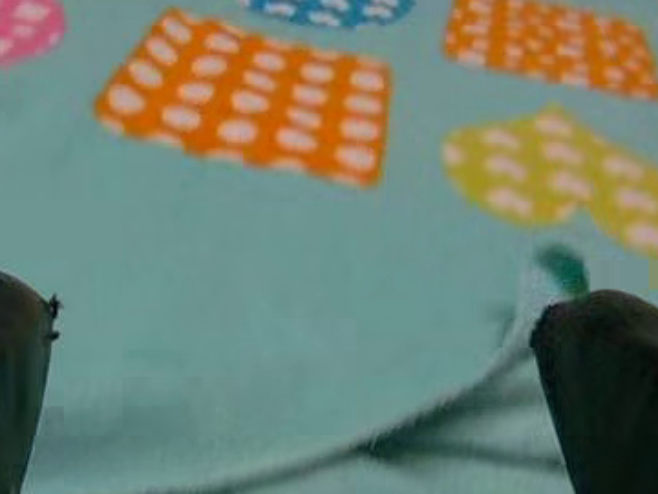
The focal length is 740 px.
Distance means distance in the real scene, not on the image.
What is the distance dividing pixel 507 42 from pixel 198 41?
0.20 metres

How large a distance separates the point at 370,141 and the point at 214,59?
0.326ft

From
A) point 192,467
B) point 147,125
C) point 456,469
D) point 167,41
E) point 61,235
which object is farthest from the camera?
point 167,41

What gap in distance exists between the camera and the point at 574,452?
0.10 metres

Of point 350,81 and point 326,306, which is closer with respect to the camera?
point 326,306

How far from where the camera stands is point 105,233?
0.27m

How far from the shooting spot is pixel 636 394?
0.08m

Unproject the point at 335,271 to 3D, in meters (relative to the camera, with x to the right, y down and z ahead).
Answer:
(0.002, 0.009, 0.279)

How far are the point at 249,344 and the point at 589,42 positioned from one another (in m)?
0.38

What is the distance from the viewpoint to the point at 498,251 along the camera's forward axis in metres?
0.31

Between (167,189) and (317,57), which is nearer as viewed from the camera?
(167,189)

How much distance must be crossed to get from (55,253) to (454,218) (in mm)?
163

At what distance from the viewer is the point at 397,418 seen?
20.6 cm

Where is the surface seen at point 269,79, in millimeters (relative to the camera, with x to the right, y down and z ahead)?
(-31, -86, 390)

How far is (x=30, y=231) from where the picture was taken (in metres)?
0.26

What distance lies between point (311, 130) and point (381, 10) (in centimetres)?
17.3

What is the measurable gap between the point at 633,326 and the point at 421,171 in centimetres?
26.5

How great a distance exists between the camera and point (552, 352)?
0.10m

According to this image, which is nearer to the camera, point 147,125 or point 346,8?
point 147,125

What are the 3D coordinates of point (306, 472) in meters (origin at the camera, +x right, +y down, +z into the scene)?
(-0.006, 0.059, 0.193)

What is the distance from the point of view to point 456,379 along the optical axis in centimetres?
22.0

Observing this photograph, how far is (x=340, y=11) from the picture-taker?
479 millimetres

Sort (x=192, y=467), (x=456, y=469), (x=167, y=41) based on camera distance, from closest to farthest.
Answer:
(x=192, y=467) → (x=456, y=469) → (x=167, y=41)
